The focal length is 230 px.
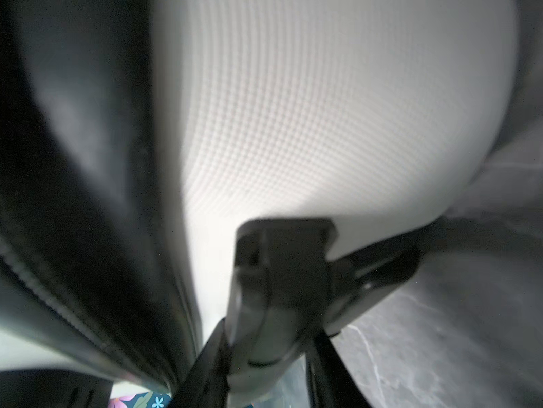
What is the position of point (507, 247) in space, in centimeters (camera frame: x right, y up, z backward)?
(7.1, -1.2, -7.1)

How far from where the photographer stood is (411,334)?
0.11m

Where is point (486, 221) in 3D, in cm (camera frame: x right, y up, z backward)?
(7.0, -0.5, -7.6)

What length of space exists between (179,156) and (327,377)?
68mm

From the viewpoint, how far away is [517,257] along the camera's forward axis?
6.8 cm

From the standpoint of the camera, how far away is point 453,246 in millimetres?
87

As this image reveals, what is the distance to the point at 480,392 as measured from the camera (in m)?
0.08

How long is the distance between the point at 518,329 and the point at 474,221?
31 millimetres

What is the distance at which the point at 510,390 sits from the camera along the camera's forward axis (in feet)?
0.23

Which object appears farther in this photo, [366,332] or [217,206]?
[366,332]

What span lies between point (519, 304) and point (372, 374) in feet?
0.29

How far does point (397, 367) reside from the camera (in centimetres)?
11.4

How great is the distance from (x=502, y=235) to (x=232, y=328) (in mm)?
84

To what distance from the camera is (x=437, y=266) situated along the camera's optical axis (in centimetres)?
9.3

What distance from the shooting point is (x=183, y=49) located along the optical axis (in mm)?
46

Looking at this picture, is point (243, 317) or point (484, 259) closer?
point (243, 317)

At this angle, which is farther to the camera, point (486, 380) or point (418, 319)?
point (418, 319)
